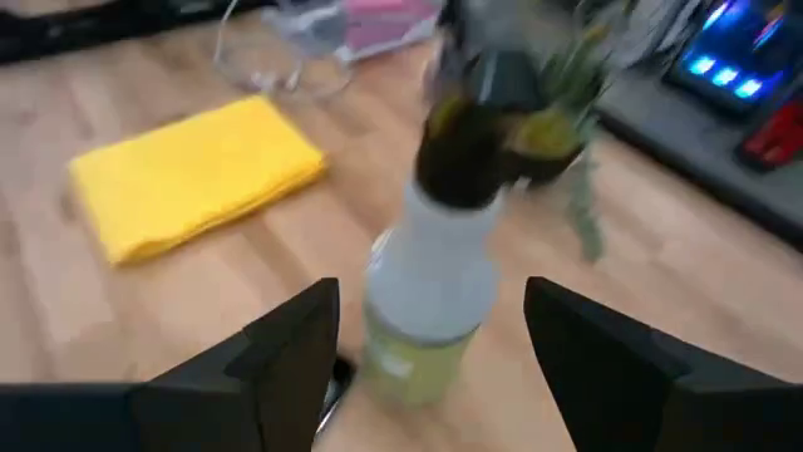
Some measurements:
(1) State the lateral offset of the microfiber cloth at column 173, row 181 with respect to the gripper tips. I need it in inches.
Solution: Probably 8.8 in to the left.
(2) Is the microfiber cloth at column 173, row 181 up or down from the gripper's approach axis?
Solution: You'd move down.
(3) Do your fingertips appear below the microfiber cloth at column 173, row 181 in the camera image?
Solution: Yes.
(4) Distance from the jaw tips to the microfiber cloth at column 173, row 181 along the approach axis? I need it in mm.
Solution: Still 272 mm.
